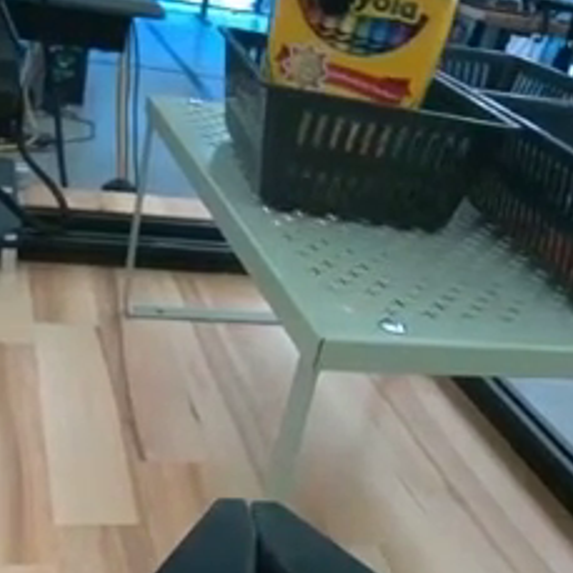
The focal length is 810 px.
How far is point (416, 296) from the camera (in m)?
0.301
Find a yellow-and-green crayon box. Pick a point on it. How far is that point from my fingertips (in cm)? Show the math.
Where the fingertips would meet: pixel (261, 531), depth ≈ 10.9 cm
Yellow-and-green crayon box: pixel (359, 53), depth ≈ 36.2 cm
Ahead = object depth − fingertip depth = 36.2 − 10.9 = 25.3 cm
Right of the fingertips ≈ 6.9 cm
Down from the fingertips ≈ -17.1 cm
Straight-line distance = √(ahead² + right² + down²) = √(25.3² + 6.9² + (-17.1)²) = 31.3 cm
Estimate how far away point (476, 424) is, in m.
0.537
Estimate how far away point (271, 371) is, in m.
0.552
